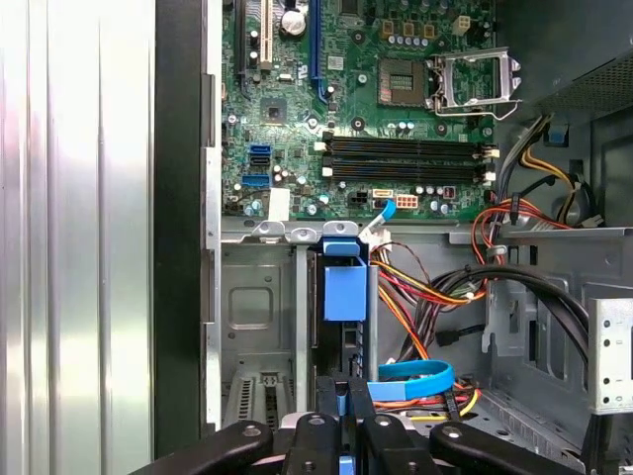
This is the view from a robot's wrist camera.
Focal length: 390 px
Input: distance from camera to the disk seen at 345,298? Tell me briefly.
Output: Close to 19 cm.
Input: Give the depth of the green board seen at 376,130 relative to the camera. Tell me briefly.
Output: About 34 cm.
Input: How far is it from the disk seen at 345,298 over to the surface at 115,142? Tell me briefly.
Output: Close to 26 cm.
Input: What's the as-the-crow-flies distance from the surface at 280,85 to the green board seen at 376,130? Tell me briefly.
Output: Looks like 9 cm.
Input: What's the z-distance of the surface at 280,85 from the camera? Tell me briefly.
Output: Depth: 33 cm.
